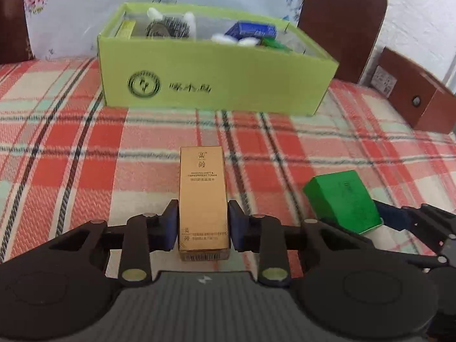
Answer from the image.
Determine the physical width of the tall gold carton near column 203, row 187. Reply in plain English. 0.028 meters or so.
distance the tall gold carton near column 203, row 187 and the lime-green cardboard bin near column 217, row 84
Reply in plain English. Straight line: 0.145 meters.
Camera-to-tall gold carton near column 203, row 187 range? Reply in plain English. Its depth is about 0.143 meters.
